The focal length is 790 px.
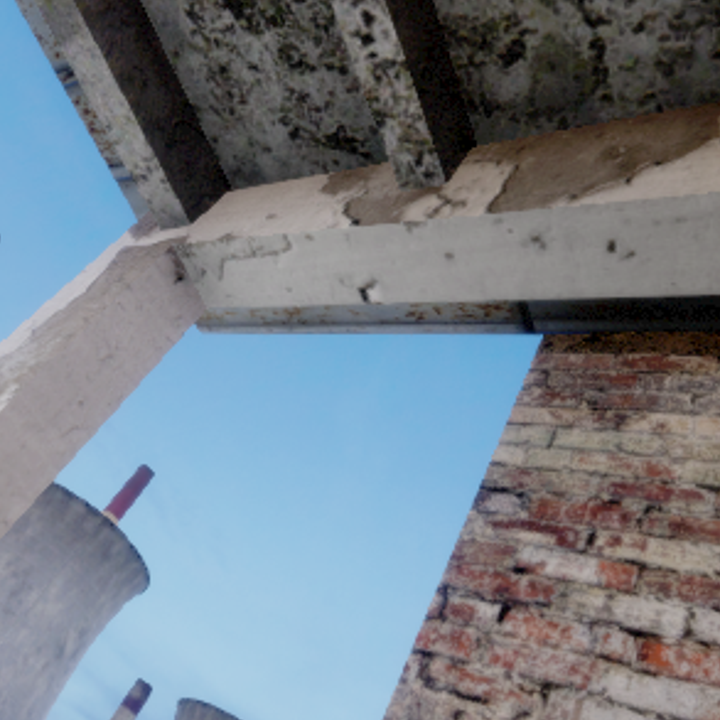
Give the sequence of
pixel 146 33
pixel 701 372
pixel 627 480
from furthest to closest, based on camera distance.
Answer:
pixel 146 33, pixel 701 372, pixel 627 480

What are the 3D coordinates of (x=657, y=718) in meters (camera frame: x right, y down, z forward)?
(0.63, 0.75, 1.80)

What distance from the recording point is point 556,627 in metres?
2.04

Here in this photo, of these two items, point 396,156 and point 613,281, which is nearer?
point 613,281

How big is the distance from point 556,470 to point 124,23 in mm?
2074

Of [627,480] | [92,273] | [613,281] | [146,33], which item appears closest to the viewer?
[613,281]

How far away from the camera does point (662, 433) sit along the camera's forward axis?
2.40 meters

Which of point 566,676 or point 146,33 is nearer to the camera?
point 566,676

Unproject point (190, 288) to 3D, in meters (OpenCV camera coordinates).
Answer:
(-0.65, -0.28, 2.95)

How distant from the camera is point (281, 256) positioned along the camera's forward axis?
266 cm

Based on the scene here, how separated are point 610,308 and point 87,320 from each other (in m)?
1.77

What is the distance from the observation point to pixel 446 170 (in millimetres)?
2425

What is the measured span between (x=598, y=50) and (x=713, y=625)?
5.11 feet

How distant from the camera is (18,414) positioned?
2347 millimetres

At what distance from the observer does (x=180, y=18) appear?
2677 mm

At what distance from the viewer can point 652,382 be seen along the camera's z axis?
2.57 metres

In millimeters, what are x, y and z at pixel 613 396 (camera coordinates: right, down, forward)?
(796, 102, 2577)

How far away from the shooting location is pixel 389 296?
8.41ft

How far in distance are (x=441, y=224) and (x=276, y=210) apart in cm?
73

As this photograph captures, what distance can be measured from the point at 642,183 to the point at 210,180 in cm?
166

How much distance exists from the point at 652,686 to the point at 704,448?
2.39 feet

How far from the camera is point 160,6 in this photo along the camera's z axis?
2670 millimetres

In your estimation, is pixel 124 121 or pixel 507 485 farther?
pixel 124 121
